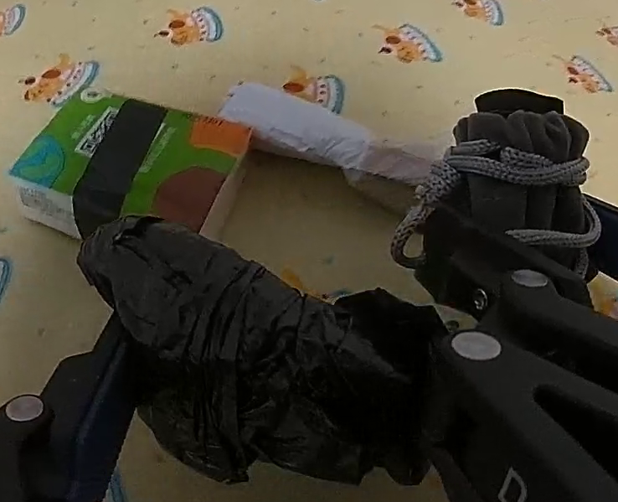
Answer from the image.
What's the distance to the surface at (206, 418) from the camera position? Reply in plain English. 96 millimetres from the camera.
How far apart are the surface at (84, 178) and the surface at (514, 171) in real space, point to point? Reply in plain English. About 127 millimetres apart.
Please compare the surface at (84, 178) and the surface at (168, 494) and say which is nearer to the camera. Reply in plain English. Looks like the surface at (168, 494).
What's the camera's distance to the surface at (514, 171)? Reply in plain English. Roughly 118 millimetres from the viewpoint.
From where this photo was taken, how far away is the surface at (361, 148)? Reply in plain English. It's roughly 183 millimetres from the lens.
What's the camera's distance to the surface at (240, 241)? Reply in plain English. About 177 millimetres from the camera.
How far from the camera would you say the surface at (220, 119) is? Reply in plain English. The surface at (220, 119) sits about 177 millimetres away.
